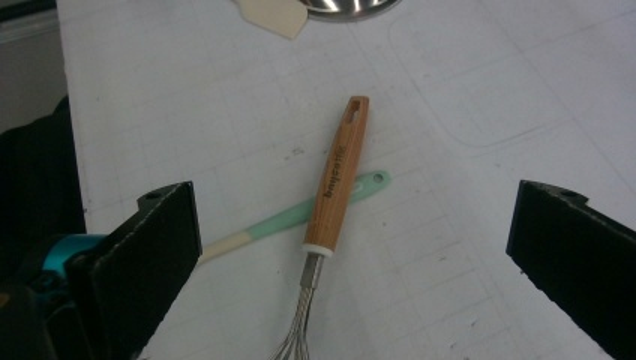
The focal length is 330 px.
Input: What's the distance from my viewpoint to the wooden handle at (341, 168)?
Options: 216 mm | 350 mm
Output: 216 mm
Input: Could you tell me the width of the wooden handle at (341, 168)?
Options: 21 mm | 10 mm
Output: 21 mm
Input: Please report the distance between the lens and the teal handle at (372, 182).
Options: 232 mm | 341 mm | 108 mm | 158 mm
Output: 232 mm
